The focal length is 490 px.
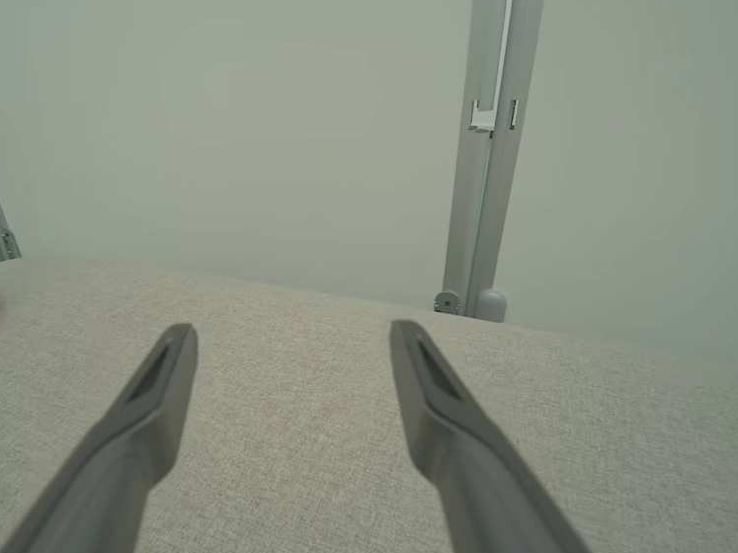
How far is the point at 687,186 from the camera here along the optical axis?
626 millimetres

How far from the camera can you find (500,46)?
0.610 meters

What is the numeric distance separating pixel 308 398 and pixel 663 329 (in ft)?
1.841

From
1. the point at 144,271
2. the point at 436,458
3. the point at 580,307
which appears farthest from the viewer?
the point at 580,307

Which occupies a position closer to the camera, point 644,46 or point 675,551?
point 675,551

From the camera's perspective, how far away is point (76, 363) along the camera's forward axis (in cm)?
34.8

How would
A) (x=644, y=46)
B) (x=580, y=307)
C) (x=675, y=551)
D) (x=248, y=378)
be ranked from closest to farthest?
(x=675, y=551), (x=248, y=378), (x=644, y=46), (x=580, y=307)

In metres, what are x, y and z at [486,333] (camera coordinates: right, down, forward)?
(0.094, 0.048, 0.425)

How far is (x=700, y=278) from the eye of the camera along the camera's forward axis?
0.663 meters

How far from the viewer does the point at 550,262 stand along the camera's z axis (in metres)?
0.709

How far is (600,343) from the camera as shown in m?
0.425

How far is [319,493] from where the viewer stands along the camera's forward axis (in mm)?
258

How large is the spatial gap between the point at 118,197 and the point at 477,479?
93.9 centimetres

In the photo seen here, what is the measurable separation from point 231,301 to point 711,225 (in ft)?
1.825

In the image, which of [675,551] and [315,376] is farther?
[315,376]

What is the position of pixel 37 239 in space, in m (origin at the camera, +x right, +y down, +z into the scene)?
(-0.735, -0.085, 0.973)

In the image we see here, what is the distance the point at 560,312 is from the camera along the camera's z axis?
2.415ft

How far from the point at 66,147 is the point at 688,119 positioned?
943 millimetres

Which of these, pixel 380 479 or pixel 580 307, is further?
pixel 580 307

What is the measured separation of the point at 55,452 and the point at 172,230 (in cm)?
63.9

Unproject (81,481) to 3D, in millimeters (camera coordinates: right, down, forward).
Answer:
(-41, 29, 62)

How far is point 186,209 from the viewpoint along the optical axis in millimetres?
825

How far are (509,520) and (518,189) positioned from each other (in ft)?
2.135
